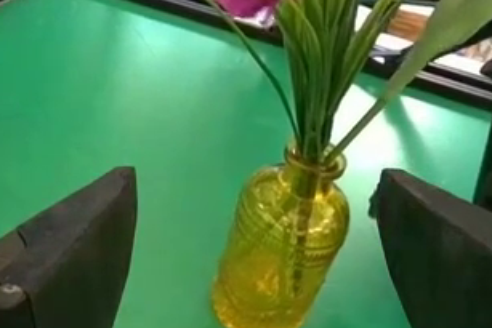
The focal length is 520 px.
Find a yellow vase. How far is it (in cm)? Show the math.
Position in the image: (289, 228)
Edges: (231, 230), (332, 261)
Apparent span = sqrt((332 - 231)**2 + (261 - 230)**2) = 106 px
True span ~ 5.7 cm
Distance from the camera = focal length * true span / apparent span = 520 * 5.7 / 106 = 28.0 cm
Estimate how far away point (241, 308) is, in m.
0.305
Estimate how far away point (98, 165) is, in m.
0.429
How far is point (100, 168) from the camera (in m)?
0.428
